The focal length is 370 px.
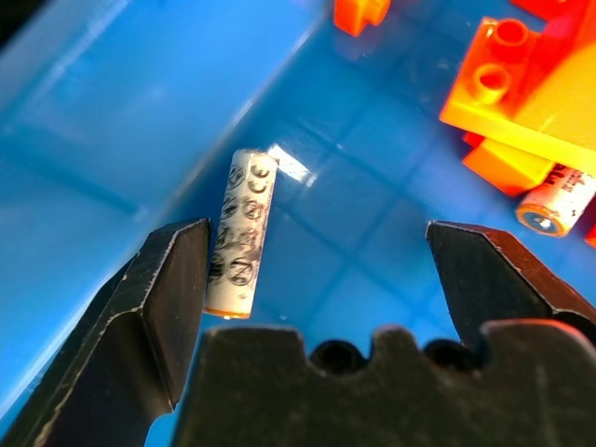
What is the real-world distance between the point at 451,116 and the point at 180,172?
3.19 inches

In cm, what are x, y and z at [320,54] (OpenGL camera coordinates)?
(1.0, 5.8, -12.7)

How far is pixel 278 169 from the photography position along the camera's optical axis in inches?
4.68

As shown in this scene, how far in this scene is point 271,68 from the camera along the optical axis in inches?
4.80

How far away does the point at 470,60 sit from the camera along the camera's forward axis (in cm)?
10.2

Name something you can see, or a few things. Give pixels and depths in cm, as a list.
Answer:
- batteries (239, 233): 10.4 cm

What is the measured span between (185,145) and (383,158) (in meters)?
0.062

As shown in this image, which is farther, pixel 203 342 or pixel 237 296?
pixel 237 296

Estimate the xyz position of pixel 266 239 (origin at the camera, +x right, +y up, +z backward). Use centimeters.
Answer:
(-0.8, -0.5, -11.5)

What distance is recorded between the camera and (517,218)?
11.6 centimetres

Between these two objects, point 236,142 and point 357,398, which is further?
point 236,142

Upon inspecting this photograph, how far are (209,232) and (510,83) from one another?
90 millimetres

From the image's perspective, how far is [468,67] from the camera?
0.331ft

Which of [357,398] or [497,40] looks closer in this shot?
[357,398]

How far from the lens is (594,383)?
0.046 meters

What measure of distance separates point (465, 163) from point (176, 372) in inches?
4.08

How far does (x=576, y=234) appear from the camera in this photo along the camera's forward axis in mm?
117

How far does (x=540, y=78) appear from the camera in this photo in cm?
9.0
